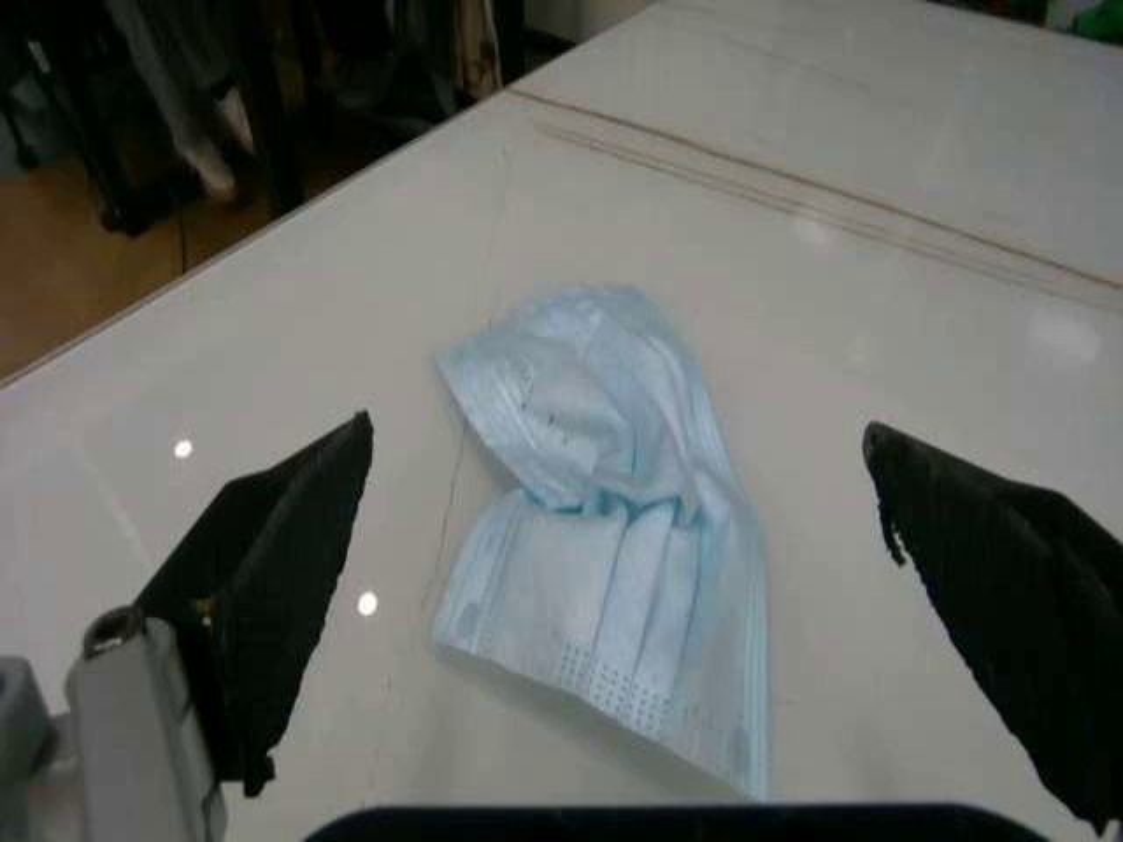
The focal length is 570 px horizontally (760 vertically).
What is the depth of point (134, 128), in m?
1.820
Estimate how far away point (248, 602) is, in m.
0.074
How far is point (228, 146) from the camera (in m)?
1.751
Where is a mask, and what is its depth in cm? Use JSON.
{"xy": [609, 579], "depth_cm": 17.3}
